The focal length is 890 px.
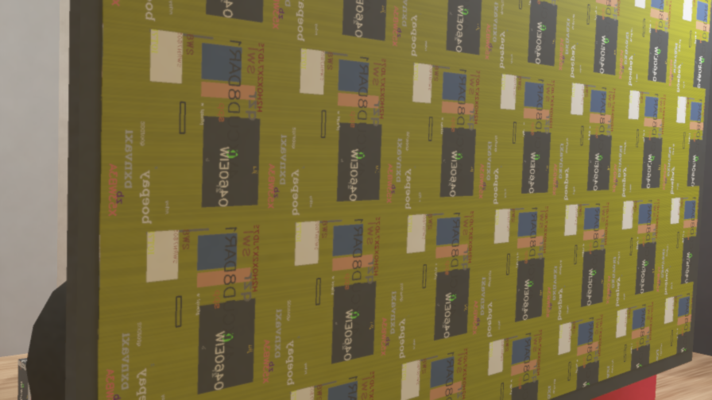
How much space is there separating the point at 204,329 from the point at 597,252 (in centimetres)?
33.2

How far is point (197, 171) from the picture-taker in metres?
0.365

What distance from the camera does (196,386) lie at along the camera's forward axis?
37.3 cm

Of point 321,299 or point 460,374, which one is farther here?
point 460,374

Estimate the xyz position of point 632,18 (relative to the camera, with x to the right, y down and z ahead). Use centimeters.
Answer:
(19.3, -12.7, 62.3)

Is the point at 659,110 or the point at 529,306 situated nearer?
the point at 529,306

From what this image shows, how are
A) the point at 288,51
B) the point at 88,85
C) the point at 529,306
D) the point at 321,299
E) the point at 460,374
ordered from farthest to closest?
1. the point at 529,306
2. the point at 460,374
3. the point at 321,299
4. the point at 288,51
5. the point at 88,85

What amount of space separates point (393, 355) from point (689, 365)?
0.693m

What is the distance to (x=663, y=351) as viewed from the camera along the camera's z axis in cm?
70.2

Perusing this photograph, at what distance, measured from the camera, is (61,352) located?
49.3 cm

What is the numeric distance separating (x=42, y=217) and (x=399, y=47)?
93.68 inches

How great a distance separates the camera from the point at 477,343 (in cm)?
51.8

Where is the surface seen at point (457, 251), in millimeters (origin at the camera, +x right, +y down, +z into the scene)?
(57, 29, 497)

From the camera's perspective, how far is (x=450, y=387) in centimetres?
50.3

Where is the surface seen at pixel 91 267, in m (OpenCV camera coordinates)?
(-0.099, 0.025, 0.334)

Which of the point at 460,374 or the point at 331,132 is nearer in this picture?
the point at 331,132

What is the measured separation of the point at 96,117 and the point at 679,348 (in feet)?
1.818

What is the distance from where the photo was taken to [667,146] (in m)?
0.680

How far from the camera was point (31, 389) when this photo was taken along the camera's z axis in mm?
505

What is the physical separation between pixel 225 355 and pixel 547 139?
0.881ft

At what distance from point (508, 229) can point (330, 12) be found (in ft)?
0.620

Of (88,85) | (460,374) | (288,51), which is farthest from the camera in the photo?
(460,374)

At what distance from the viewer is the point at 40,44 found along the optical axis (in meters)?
2.583
